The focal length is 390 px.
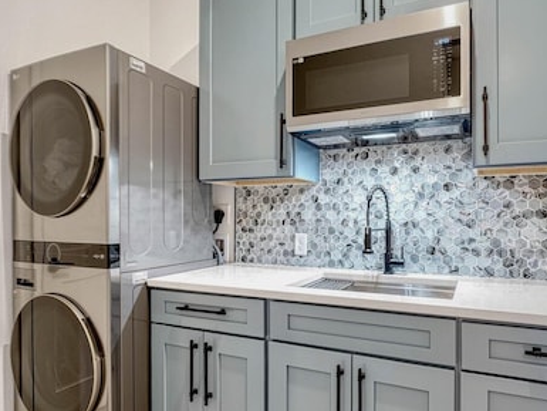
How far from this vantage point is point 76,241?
1775 millimetres

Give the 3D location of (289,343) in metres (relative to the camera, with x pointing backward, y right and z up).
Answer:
(-1.50, 0.07, -0.54)

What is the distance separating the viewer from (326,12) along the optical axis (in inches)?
70.2

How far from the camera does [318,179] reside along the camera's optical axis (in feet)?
7.05

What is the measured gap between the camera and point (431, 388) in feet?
3.94

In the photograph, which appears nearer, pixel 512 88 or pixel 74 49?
pixel 512 88

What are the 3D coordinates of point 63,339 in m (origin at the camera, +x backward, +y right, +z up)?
(-1.82, -0.95, -0.61)

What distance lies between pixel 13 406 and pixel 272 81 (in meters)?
2.06

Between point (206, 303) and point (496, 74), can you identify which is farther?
point (206, 303)

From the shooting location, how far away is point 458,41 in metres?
1.39

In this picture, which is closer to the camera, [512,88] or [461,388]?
[461,388]

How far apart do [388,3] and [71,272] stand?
5.95ft

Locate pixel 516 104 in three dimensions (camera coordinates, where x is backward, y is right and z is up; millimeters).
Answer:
(-1372, 905, 373)

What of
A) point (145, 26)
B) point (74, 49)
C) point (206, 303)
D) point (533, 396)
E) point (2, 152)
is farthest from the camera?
point (145, 26)

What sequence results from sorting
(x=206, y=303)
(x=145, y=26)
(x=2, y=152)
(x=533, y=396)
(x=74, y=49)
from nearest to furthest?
(x=533, y=396)
(x=206, y=303)
(x=2, y=152)
(x=74, y=49)
(x=145, y=26)

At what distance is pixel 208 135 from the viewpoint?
2.11 m

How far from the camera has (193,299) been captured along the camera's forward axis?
174cm

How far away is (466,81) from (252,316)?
48.2 inches

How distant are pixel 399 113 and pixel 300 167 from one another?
0.62 meters

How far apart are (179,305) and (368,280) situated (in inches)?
35.6

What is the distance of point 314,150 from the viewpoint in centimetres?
210

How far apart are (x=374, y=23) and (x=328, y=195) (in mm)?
890

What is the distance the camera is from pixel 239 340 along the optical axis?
161 cm
